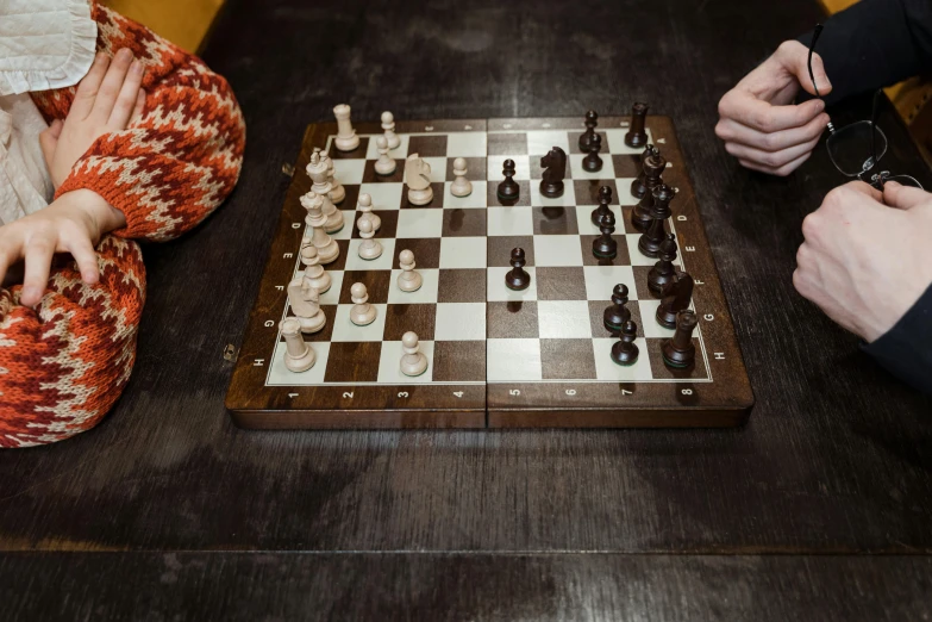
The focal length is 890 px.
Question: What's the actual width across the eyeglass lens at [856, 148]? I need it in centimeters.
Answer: About 4.6cm

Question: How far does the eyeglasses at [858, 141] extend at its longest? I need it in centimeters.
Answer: About 13.6cm

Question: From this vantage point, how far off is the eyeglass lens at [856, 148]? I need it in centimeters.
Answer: About 71.7cm

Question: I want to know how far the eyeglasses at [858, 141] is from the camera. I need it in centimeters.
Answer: About 71.8cm

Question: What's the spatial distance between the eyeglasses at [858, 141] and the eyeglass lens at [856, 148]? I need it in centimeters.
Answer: About 0.6cm

